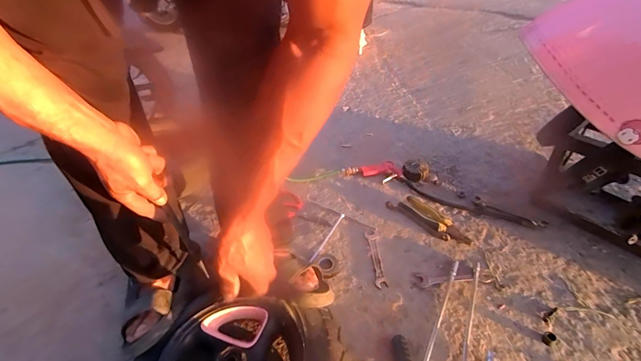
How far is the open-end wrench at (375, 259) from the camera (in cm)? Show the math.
Edge pixels: (370, 232), (382, 288)
Physical span across the view ≈ 12.8 cm
Apparent span = √((382 − 370)² + (288 − 232)²) = 57 px
Focal length ≈ 320 px
Distance from the camera = focal length × physical span ÷ apparent span = 320 × 12.8 ÷ 57 = 71.9 cm
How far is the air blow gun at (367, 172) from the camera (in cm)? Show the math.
Edge pixels: (343, 176), (398, 167)
Physical span across the view ≈ 16.5 cm
Apparent span = √((398 − 343)² + (176 − 167)²) = 56 px
Distance from the camera = focal length × physical span ÷ apparent span = 320 × 16.5 ÷ 56 = 94.3 cm
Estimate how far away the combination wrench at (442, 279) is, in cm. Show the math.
Edge pixels: (414, 281), (495, 280)
Physical span across the view ≈ 17.1 cm
Apparent span = √((495 − 414)² + (281 − 280)²) = 81 px
Distance from the camera = focal length × physical span ÷ apparent span = 320 × 17.1 ÷ 81 = 67.6 cm
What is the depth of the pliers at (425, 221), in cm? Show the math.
Edge pixels: (400, 201), (470, 245)
Physical span across the view ≈ 20.5 cm
Apparent span = √((470 − 400)² + (245 − 201)²) = 83 px
Distance from the camera = focal length × physical span ÷ apparent span = 320 × 20.5 ÷ 83 = 79.0 cm
